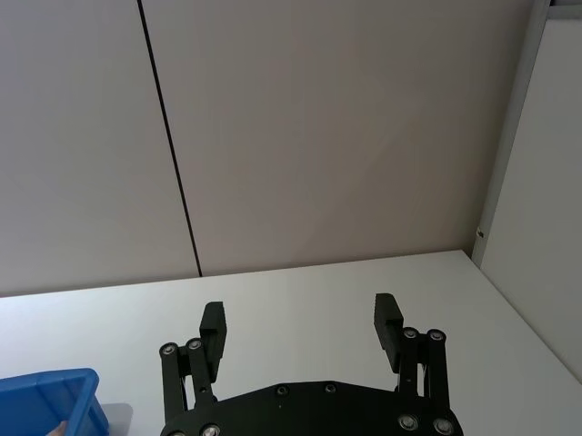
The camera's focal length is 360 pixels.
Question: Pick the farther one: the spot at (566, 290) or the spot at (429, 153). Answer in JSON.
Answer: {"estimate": "spot at (429, 153)"}

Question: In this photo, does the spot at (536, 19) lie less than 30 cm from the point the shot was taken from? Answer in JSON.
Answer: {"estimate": false}

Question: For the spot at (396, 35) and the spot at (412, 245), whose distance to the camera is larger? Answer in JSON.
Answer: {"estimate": "spot at (412, 245)"}

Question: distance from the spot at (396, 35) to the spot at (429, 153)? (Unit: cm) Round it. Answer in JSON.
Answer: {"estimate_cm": 16}

